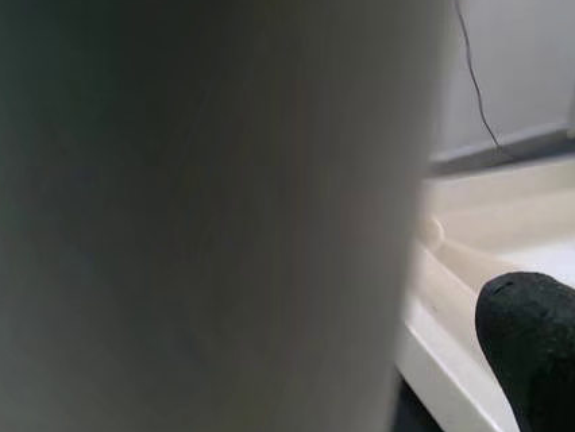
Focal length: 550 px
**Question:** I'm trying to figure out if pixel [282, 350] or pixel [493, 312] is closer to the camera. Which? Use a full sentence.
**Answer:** Of pixel [282, 350] and pixel [493, 312], nearest the camera position is pixel [282, 350].

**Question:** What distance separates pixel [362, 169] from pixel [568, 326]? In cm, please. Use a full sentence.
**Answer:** From pixel [362, 169] to pixel [568, 326] it is 4.1 cm.

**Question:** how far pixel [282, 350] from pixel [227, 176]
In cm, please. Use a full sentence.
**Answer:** Pixel [282, 350] and pixel [227, 176] sit about 2.1 cm from each other.

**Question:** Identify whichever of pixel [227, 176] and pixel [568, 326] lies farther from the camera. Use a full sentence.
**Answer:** When pixel [227, 176] and pixel [568, 326] are compared by camera distance, the farther is pixel [568, 326].

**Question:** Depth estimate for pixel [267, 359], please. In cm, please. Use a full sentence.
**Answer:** The range from the camera to pixel [267, 359] is 6.0 cm.

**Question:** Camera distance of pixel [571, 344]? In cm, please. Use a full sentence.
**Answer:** Seen from the camera, pixel [571, 344] lies at a depth of 7.5 cm.

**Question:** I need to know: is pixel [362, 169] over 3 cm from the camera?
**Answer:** yes

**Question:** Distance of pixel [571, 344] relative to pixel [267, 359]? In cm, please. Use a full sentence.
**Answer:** The direct distance between pixel [267, 359] and pixel [571, 344] works out to 4.2 cm.

